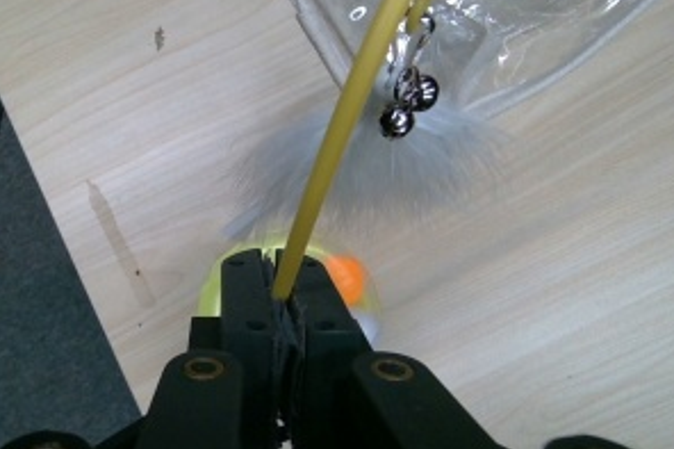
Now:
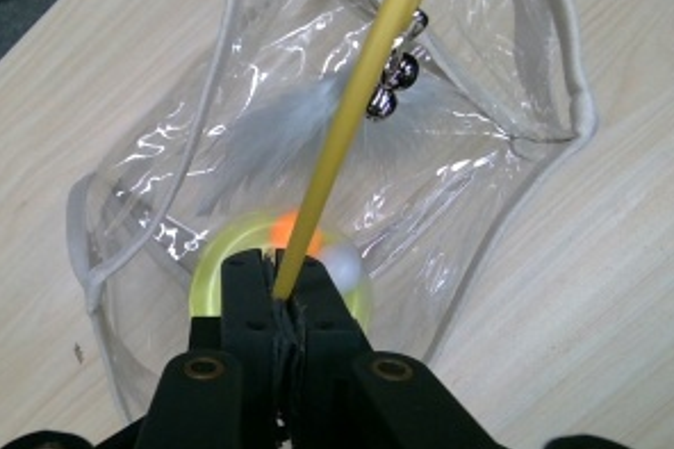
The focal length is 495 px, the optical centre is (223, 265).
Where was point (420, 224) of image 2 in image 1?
out of view
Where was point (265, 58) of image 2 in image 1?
out of view
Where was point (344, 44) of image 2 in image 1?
out of view
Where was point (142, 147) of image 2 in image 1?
out of view
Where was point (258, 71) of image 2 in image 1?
out of view
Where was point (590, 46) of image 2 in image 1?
out of view
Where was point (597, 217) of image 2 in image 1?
out of view
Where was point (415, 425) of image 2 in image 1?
on the gripper
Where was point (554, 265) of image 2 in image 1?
out of view
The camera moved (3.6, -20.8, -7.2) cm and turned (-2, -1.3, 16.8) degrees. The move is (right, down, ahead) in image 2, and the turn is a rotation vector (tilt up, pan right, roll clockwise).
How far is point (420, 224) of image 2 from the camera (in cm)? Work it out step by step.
Match in image 1: out of view, so can't triangulate
Depth by eye ≈ 35.3 cm
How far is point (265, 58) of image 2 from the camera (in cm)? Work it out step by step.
Match in image 1: out of view, so can't triangulate
Depth by eye ≈ 36.6 cm
